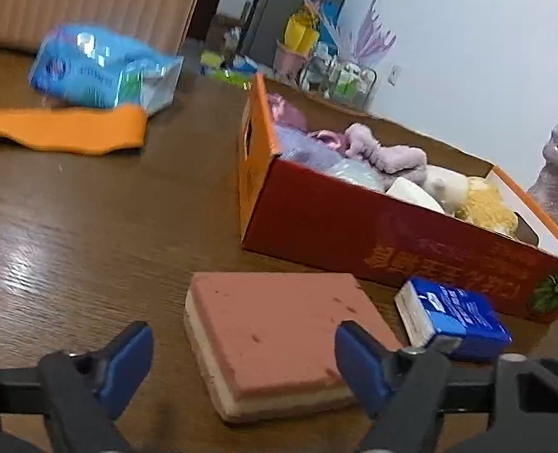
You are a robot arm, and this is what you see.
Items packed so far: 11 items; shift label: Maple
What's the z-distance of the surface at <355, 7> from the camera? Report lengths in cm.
roughly 257.8 cm
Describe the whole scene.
A gripper with two dark fingers reaches over a brown table toward a reddish-pink block with a pale lower layer. Behind the block are a small blue-and-white item and an open dark red box filled with soft-looking things in purple, white and yellow. A shiny blue package and an orange strip lie farther back on the left.
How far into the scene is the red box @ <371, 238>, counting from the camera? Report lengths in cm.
roughly 30.9 cm
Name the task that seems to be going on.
Picking up the reddish-pink block
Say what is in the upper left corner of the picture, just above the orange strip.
It is a shiny, crinkled blue plastic package.
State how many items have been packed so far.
So far, 11 items have been packed.
